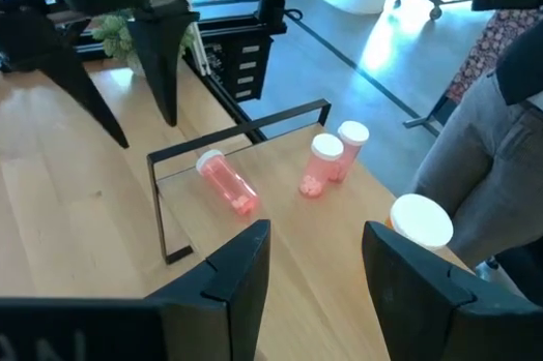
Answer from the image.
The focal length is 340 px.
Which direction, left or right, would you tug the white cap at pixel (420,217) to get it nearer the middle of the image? Left.
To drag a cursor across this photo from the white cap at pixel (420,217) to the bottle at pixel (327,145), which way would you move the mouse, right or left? Left.
